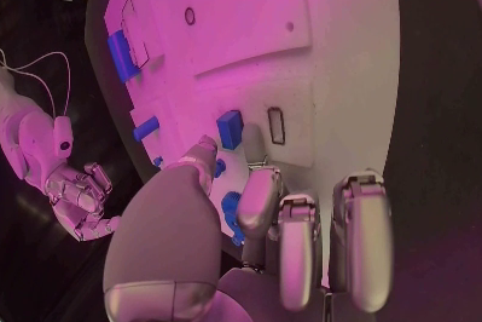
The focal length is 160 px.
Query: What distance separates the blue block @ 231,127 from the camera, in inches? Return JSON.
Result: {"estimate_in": 5.2}
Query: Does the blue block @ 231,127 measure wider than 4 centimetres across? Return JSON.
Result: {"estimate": false}
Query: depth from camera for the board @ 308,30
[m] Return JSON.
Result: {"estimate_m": 0.079}
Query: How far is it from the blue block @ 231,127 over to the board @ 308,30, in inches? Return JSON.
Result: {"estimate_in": 3.2}
